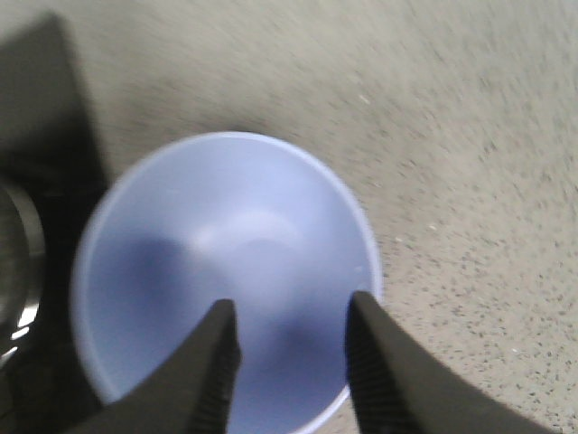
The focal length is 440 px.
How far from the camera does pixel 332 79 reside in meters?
0.299

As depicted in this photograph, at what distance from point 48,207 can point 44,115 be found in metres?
0.077

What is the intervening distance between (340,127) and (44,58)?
0.833 ft

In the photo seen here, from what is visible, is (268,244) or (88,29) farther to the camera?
(88,29)

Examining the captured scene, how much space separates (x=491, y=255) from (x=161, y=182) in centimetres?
19.0

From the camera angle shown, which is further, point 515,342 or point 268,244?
point 268,244

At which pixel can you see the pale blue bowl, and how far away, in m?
[226, 272], 0.275 m

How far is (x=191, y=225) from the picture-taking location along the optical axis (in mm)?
279

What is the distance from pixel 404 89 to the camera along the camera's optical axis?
285 mm

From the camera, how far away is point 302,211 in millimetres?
256

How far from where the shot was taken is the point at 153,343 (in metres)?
0.246

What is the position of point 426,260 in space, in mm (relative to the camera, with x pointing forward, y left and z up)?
(257, -78, -31)

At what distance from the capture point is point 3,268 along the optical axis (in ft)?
1.012

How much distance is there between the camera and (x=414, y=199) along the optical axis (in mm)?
267

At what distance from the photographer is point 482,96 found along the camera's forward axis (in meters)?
0.272

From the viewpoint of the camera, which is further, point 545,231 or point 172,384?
point 545,231

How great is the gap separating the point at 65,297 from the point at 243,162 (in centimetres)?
16.5

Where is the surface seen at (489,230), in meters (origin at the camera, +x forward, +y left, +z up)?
(0.253, -0.112, -0.013)
